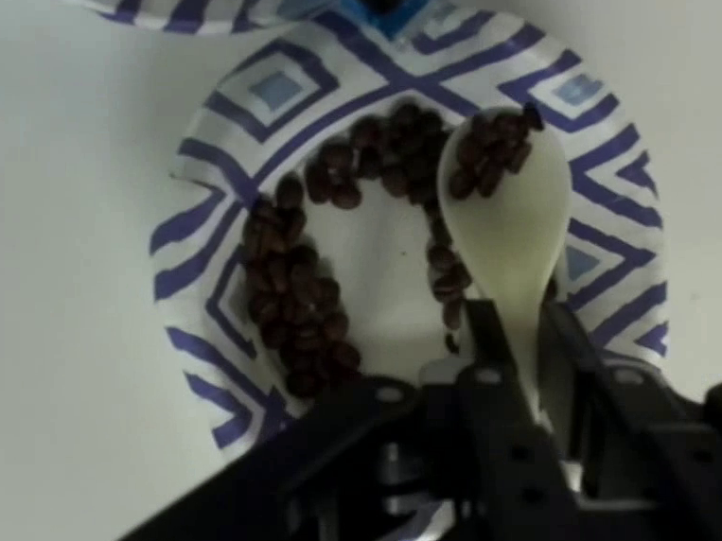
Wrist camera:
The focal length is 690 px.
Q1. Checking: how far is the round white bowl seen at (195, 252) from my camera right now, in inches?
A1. 6.2 inches

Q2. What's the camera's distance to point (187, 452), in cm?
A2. 19.5 centimetres

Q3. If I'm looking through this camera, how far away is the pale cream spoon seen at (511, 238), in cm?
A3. 17.3 centimetres

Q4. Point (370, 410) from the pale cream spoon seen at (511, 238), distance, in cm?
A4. 7.5 centimetres

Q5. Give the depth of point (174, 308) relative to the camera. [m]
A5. 0.156 metres

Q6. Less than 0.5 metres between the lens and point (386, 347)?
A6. Yes

